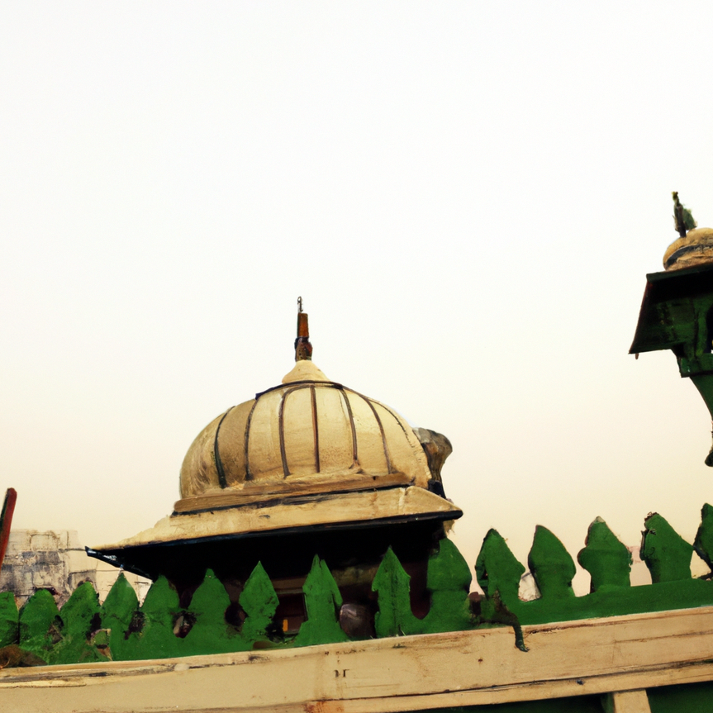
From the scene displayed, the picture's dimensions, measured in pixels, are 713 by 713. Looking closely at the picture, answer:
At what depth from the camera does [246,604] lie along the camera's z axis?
120 inches

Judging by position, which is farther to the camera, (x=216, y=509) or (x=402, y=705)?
(x=216, y=509)

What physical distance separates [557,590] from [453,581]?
435 millimetres

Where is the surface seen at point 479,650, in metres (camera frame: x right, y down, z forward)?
(0.51, 1.23, 2.82)

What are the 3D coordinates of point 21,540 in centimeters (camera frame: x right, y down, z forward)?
(-1088, 599, 2153)

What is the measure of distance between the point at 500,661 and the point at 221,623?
1.23 m

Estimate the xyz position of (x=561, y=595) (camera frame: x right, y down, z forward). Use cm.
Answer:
(87, 102, 289)

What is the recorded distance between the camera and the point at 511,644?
2.81 meters

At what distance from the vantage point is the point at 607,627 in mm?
2787

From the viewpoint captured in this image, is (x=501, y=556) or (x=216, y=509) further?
(x=216, y=509)

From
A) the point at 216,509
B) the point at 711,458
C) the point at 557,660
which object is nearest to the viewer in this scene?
the point at 557,660

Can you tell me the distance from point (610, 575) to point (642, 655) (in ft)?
1.06

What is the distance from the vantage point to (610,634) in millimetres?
2777

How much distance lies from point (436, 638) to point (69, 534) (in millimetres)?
22658

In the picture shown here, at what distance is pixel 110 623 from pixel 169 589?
31 centimetres

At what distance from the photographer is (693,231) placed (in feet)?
12.7

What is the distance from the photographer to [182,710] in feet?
9.46

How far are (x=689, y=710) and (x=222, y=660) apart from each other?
1940mm

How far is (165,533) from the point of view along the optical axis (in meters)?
4.51

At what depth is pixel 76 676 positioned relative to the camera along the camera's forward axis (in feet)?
9.84

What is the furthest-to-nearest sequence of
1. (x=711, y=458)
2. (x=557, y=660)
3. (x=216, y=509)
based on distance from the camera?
(x=216, y=509) > (x=711, y=458) > (x=557, y=660)

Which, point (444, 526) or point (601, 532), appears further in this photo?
point (444, 526)

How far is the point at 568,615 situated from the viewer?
285 centimetres
